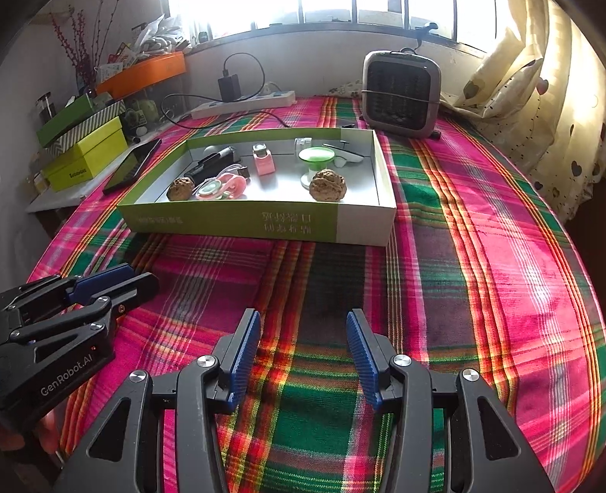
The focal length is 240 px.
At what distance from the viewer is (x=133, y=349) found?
0.12m

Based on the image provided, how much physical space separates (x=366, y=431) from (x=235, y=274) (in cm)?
12.5

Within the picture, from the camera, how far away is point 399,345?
0.12 m

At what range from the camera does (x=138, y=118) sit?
48.6cm

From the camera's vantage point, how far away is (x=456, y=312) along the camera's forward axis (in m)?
0.12

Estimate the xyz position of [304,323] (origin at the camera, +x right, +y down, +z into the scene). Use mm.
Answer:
(1, 44, 131)

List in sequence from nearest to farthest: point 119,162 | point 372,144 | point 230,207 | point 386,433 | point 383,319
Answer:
point 386,433 < point 383,319 < point 230,207 < point 372,144 < point 119,162

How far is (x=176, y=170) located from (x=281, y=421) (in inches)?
11.22

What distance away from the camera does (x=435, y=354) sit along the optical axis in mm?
109

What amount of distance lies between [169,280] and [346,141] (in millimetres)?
223

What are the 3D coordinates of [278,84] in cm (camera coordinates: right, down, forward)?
(-6.6, -44.8, 55.0)

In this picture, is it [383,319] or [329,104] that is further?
[329,104]

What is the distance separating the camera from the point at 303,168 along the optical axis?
242 millimetres

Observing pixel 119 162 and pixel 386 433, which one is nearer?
pixel 386 433

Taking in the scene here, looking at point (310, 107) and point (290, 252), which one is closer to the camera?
point (290, 252)

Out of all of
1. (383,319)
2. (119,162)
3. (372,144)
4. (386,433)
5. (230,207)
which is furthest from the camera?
(119,162)

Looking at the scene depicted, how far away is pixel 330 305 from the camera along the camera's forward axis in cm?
13.7

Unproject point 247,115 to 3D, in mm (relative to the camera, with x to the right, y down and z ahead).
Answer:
(-111, -265, 420)

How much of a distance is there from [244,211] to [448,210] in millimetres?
177

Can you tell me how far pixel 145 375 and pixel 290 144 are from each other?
0.26 m

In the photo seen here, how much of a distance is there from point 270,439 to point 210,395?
0.05 metres

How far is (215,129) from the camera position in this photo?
0.39 meters

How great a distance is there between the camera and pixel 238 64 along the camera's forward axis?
517 mm
